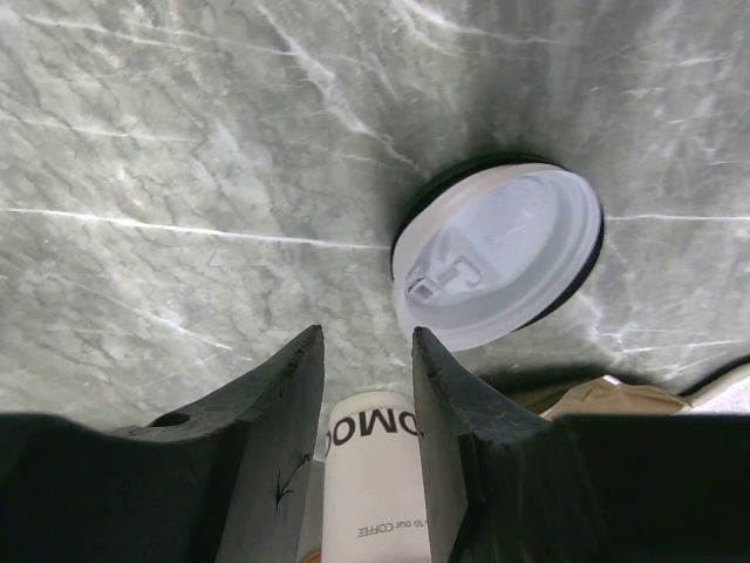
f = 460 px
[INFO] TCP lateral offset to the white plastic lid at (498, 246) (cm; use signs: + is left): -5.6
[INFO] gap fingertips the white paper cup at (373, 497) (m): 0.149
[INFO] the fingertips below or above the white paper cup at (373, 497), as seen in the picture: above
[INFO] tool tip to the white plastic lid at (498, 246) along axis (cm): 6.1
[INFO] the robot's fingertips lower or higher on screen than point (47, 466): higher
